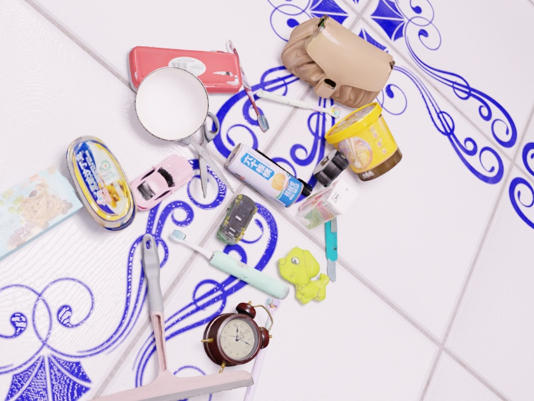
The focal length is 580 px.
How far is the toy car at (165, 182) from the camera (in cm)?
93.7
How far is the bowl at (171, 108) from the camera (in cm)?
94.4
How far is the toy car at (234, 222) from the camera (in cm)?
97.7
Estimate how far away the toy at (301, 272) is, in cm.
101.0
